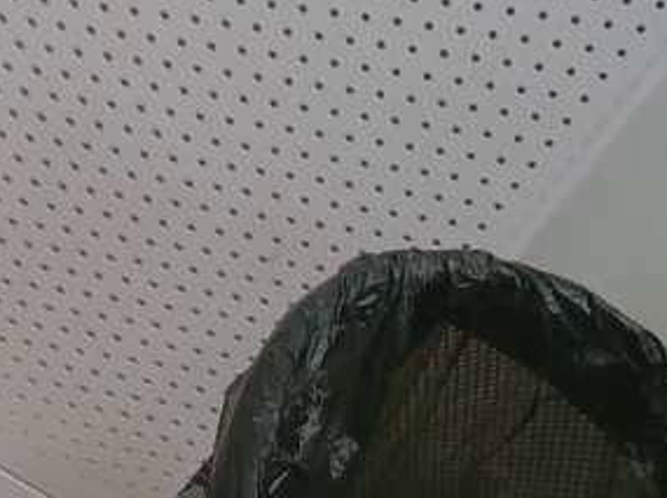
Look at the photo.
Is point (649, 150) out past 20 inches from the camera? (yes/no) yes
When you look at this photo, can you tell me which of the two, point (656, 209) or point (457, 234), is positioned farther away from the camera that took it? point (656, 209)
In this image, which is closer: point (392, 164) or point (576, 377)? point (576, 377)
